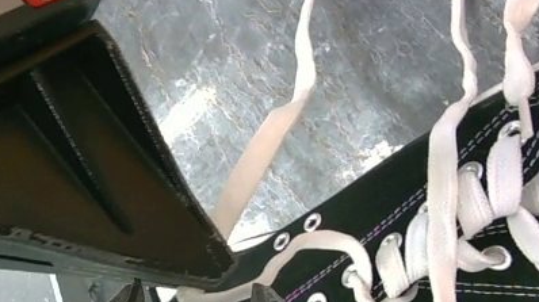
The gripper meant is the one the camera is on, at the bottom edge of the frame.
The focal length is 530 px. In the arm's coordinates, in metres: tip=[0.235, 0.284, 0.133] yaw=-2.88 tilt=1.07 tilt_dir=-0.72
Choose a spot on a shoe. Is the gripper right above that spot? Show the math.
Shoe: pixel (497, 226)
Spot straight below the gripper: (328, 273)
Offset right in the picture ≈ 0.054 m
Offset up in the picture ≈ 0.019 m
Picture right, in the arm's axes = (cos(yaw), sin(yaw)) = (cos(-2.88), sin(-2.88)) = (-0.966, -0.259)
Picture up, in the arm's axes = (-sin(yaw), cos(yaw)) = (0.259, -0.966)
Move = offset right · picture right + offset up · picture up = 0.054 · (-0.966, -0.259) + 0.019 · (0.259, -0.966) = (-0.047, -0.032) m
Goal = tip + move = (0.235, 0.284) + (-0.047, -0.032) = (0.188, 0.252) m
Distance to move = √((-0.047)² + (-0.032)²) = 0.057 m
Lined up (within 0.02 m)? 0.057 ≥ 0.02, so no
